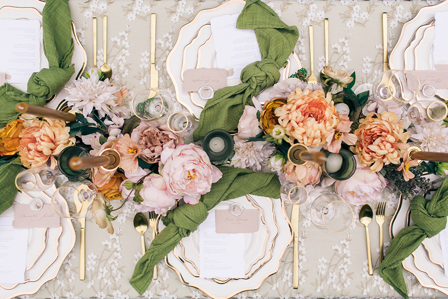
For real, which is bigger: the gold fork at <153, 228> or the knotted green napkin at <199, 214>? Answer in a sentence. The knotted green napkin is bigger.
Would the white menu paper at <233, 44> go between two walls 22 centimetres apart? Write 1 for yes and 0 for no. 1
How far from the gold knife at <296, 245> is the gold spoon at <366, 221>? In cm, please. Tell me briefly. Looks like 18.8 centimetres.
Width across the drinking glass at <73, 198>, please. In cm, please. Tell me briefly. Around 9.0 centimetres across.
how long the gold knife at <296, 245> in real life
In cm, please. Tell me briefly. Maybe 21.4 centimetres.
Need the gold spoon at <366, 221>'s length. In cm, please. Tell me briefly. Approximately 18.0 centimetres.
